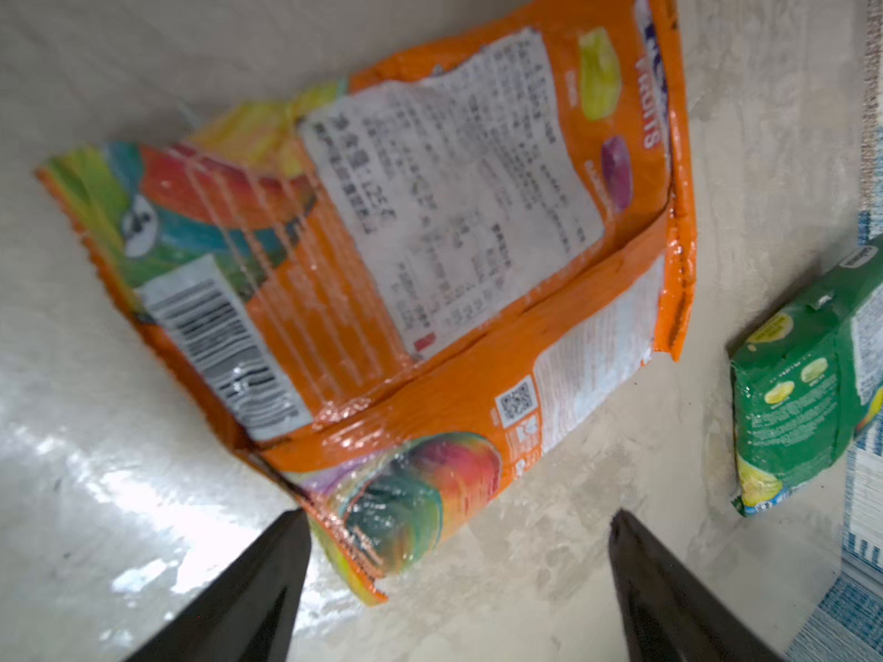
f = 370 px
For the white label at 457,191 and the green packet at 810,362 to be equally far from the camera by moving only the green packet at 810,362, should the green packet at 810,362 go toward the camera or away from the camera?
Answer: Toward the camera.
Going to the green packet at 810,362 and then back again, does the gripper move rightward first, in the camera's view?
Answer: Yes.
If the image were rotated a full 360 degrees, which side would the green packet at 810,362 be on, left or right?
Answer: Right.
Does `assert z(the green packet at 810,362) >= z(the white label at 457,191)` pass, with z the distance along the camera's optical axis?
Answer: Yes.
